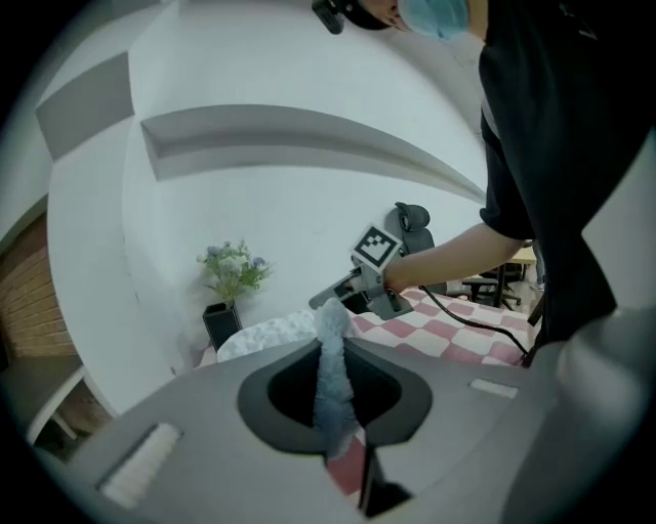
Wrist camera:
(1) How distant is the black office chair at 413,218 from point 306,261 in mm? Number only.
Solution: 584
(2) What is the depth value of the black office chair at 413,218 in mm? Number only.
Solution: 726
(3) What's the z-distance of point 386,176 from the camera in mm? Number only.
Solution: 796
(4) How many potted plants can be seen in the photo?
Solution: One
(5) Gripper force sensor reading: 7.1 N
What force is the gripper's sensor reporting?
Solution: 7.1 N
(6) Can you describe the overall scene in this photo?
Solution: A fisheye view from a gripper shows a white-walled room with a table covered in a pink and white checkered cloth. A person in a dark top and a face mask stands on the right, holding a device with a black and white square marker. A flowering plant in a dark pot stands to the left, and office chairs are visible in the background.
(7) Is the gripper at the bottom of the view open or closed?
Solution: Closed on something fluffy
